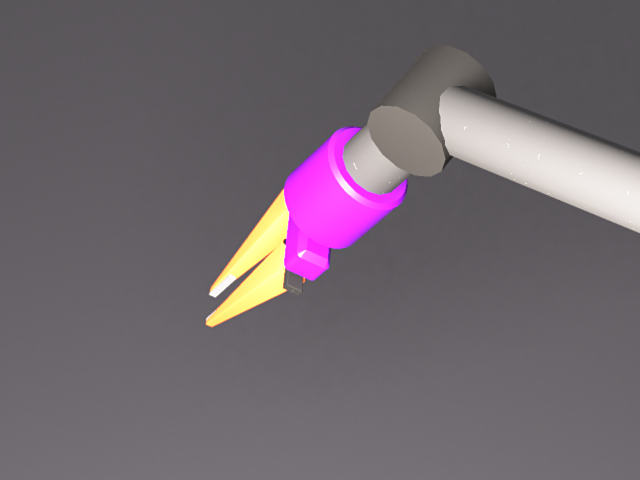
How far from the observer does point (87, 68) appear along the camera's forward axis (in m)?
2.145

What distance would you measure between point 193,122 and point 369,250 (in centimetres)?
23.0

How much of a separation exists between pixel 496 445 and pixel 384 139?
0.490 meters

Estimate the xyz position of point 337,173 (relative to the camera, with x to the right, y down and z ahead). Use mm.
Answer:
(11, -43, 1454)

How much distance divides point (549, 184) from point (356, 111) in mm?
772

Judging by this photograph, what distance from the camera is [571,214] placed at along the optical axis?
199.8 centimetres

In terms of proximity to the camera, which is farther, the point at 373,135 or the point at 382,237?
the point at 382,237

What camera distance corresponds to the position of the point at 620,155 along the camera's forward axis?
1.303 m

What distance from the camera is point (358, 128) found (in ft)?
4.871

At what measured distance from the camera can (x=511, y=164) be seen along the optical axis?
135.2 centimetres

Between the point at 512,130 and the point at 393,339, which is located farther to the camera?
the point at 393,339

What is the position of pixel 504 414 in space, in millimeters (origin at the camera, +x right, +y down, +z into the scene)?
(153, 145, 1860)

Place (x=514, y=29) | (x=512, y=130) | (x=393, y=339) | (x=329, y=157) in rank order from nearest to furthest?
(x=512, y=130), (x=329, y=157), (x=393, y=339), (x=514, y=29)

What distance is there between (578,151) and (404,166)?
14.8cm

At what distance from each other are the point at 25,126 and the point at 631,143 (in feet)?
1.851

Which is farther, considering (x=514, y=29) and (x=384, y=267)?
(x=514, y=29)

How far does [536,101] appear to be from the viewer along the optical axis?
2.090 metres

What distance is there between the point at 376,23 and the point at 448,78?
0.770 meters

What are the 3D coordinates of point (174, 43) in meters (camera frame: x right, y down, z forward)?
(-0.141, -0.190, 2.162)

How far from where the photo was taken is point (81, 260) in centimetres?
198.9

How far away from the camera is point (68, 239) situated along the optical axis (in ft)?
6.582

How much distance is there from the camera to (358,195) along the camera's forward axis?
1.454 metres

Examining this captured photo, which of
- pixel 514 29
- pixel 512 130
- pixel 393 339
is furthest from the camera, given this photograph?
pixel 514 29
